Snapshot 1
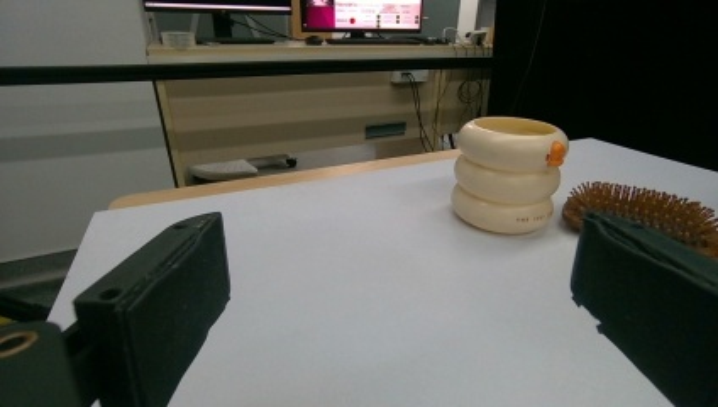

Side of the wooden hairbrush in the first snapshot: right.
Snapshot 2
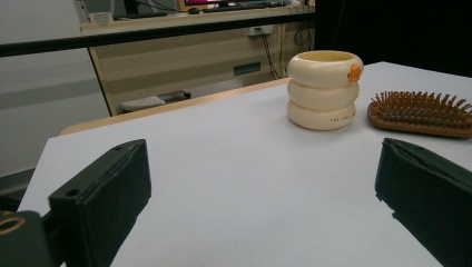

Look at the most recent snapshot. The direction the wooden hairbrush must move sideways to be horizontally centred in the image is left.
